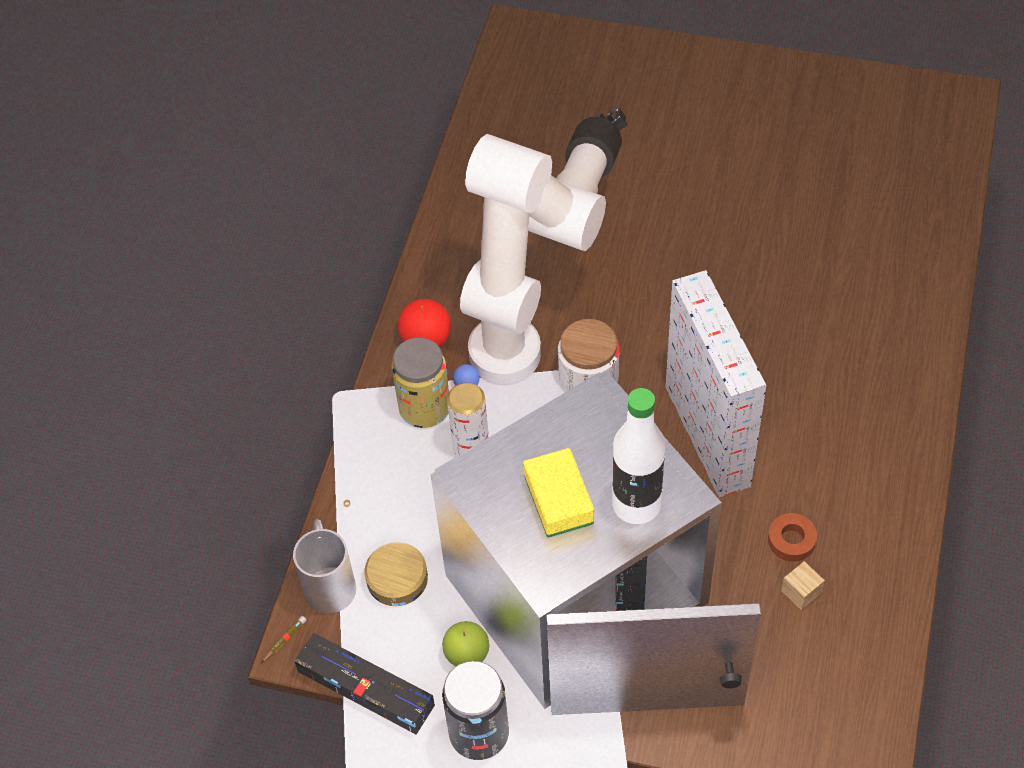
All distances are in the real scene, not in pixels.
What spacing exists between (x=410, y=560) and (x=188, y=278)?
1.418m

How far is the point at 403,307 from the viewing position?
262.4cm

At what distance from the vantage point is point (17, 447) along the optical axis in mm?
3345

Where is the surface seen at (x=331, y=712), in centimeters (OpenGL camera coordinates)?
(-31.8, -57.9, -300.8)

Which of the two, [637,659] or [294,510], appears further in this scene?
[294,510]

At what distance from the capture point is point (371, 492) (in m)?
2.439

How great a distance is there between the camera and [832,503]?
2403mm

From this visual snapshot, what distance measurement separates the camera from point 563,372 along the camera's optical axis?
2480 mm

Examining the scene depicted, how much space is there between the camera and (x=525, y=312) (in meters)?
2.424

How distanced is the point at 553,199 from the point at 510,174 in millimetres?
102

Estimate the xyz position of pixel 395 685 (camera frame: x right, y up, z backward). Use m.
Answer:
(-0.152, -0.394, -2.232)

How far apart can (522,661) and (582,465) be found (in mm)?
281

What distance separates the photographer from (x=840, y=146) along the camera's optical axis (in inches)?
109.18

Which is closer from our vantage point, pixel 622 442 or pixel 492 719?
pixel 622 442

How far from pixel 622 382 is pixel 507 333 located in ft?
0.644

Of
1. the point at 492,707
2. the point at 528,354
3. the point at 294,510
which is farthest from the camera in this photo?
the point at 294,510

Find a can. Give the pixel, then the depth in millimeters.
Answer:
[467, 416], 2356 millimeters

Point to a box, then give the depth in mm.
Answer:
(713, 383), 2263 mm

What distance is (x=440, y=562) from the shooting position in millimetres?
2371
